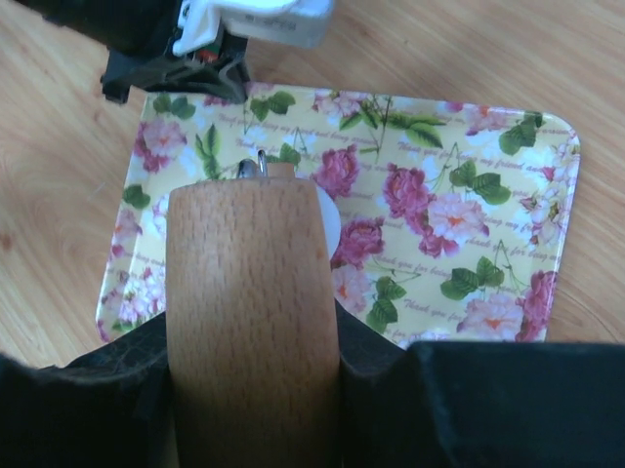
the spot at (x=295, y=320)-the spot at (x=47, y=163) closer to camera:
the spot at (x=295, y=320)
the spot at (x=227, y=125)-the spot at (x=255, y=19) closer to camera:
the spot at (x=255, y=19)
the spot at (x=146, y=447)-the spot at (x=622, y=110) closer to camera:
the spot at (x=146, y=447)
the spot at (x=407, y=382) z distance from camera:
0.04 metres
